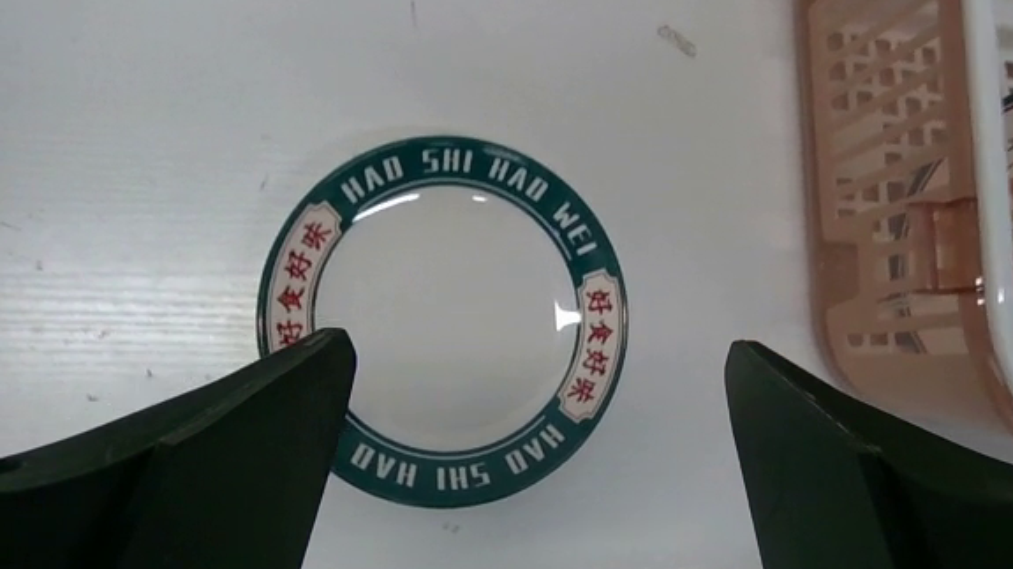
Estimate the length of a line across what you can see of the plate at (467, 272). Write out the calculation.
Real size ≈ 19.9 cm
Edge pixels: (351, 160), (546, 474)
Size in pixels = √((546 - 351)² + (474 - 160)²) = 370 px
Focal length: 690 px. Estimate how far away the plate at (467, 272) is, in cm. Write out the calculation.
Distance from the camera = focal length · real size / size in pixels = 690 · 19.9 / 370 = 37.1 cm
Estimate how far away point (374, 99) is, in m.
0.392
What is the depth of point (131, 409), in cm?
33.5
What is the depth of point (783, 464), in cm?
10.9
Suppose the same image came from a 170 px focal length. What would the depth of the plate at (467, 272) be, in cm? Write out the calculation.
Distance from the camera = focal length · real size / size in pixels = 170 · 19.9 / 370 = 9.1 cm
